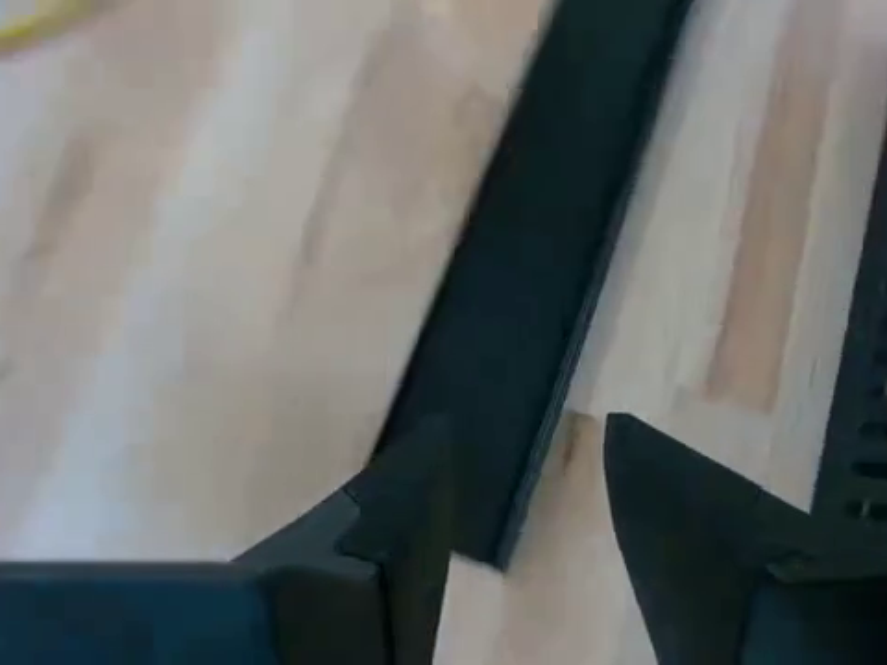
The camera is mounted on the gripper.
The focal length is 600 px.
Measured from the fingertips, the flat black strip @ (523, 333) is 8.1 cm away.
